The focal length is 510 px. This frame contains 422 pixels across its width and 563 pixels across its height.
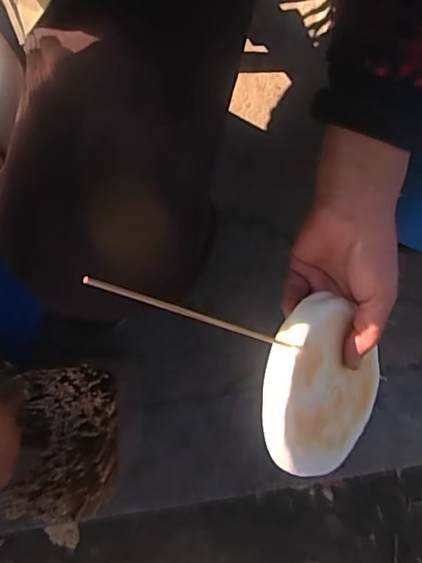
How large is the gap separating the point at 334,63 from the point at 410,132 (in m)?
0.071

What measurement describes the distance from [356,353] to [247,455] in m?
0.422

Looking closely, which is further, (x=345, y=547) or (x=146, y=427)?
(x=345, y=547)

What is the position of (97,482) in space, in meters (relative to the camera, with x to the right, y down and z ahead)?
(-0.100, 0.173, 0.465)

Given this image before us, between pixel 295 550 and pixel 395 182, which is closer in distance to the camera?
pixel 395 182

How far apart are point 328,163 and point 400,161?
0.152 feet

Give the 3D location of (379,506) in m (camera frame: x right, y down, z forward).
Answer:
(0.277, 0.365, 0.882)

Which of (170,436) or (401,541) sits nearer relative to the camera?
(170,436)

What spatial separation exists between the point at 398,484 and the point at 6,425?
72.0cm

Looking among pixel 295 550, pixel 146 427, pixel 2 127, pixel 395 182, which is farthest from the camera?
pixel 295 550

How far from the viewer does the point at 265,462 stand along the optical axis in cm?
73.1

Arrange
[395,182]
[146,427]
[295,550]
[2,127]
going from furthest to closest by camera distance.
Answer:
[295,550] > [146,427] > [2,127] > [395,182]

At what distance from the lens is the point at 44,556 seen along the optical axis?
2.803 ft

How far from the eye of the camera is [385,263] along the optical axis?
0.340m

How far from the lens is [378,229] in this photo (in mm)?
335

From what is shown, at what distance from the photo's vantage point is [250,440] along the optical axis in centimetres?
73.0

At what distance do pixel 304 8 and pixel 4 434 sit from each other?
0.711 metres

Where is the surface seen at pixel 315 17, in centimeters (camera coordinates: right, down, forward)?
(15.9, -40.4, 74.4)

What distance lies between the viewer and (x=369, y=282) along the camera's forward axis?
1.134 feet

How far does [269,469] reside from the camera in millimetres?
733

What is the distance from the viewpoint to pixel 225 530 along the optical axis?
0.861 metres

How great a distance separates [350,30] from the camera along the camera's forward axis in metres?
0.328

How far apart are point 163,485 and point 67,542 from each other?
24.9 centimetres
